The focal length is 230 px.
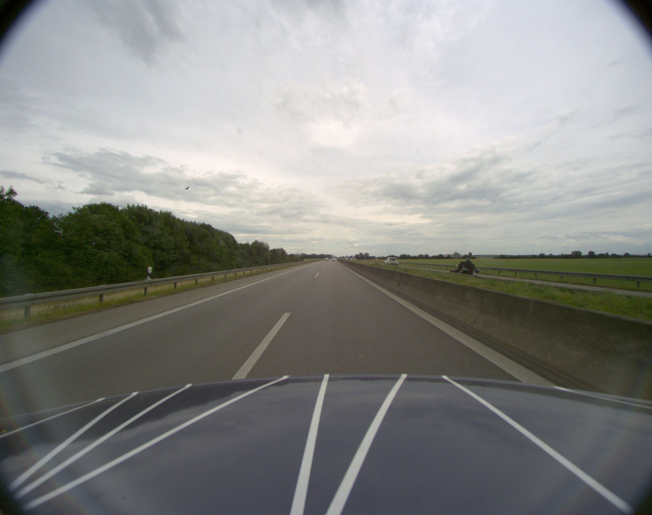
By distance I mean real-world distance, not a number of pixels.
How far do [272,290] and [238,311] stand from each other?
4539mm

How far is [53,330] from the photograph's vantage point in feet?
19.3

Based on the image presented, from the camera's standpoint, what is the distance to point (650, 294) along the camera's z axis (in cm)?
1118

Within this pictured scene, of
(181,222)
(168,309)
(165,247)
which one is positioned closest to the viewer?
(168,309)

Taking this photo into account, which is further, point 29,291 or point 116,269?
point 116,269

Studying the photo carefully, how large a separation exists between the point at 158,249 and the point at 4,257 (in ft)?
72.5

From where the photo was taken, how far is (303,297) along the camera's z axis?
9667mm

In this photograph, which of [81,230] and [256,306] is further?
[81,230]

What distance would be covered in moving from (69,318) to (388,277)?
467 inches

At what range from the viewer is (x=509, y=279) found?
18.3m

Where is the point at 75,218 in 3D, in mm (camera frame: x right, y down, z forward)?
(-33372, -5517, 30304)

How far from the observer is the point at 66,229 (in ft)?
97.1

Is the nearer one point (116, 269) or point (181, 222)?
point (116, 269)

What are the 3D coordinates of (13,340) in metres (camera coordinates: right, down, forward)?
(-7.13, 1.82, 5.21)

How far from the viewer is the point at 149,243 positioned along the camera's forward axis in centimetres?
4069

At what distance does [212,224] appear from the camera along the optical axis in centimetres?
7512

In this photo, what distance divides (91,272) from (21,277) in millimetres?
6856

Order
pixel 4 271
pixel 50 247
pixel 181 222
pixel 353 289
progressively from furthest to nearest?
1. pixel 181 222
2. pixel 50 247
3. pixel 4 271
4. pixel 353 289

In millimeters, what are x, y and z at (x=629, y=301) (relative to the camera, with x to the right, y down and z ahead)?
(12157, 1659, 9200)

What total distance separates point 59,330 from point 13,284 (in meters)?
28.7

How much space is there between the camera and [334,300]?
8.89 meters

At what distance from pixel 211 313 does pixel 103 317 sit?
3364 mm

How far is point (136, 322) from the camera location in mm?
6426
